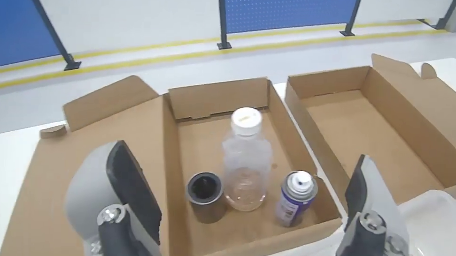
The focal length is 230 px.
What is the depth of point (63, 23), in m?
1.862
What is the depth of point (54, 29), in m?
1.876
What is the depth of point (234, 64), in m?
2.123
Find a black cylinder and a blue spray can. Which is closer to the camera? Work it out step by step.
Black cylinder: at (205, 195), depth ≈ 31.8 cm
Blue spray can: at (296, 199), depth ≈ 27.1 cm
Comparison: 27.1 < 31.8
Closer: blue spray can
